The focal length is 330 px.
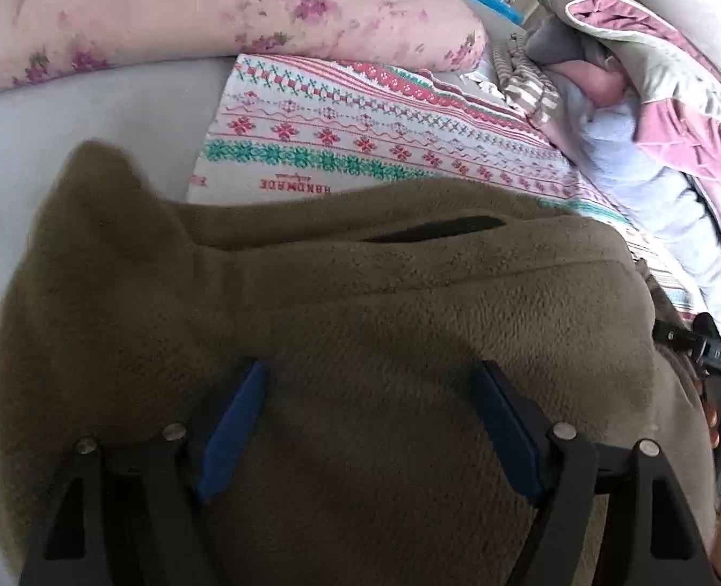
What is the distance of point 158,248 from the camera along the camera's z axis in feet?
0.38

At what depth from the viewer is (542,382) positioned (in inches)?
4.63

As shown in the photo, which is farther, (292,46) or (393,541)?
(292,46)

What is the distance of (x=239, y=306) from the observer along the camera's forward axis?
0.402 ft

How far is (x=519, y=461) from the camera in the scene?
2.97 inches

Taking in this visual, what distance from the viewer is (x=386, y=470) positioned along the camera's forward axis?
102 millimetres

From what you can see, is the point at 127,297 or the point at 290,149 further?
the point at 290,149

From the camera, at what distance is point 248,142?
0.17 m

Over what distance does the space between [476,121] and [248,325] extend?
1.030ft

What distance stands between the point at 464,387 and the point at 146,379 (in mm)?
116

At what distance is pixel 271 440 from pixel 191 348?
1.72 inches

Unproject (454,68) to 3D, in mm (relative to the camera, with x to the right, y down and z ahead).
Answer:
(101, -243, 288)

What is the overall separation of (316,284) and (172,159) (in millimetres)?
113

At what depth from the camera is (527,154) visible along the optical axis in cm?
33.3

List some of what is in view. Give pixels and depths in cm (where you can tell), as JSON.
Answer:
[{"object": "pink flowery pillow", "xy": [193, 7]}, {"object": "brown fleece garment", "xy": [354, 329], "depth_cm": 12.3}]

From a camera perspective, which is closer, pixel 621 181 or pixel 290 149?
pixel 290 149

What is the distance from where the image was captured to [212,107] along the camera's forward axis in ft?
0.56

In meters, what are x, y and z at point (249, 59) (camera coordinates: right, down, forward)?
(-0.082, -0.168, 0.185)
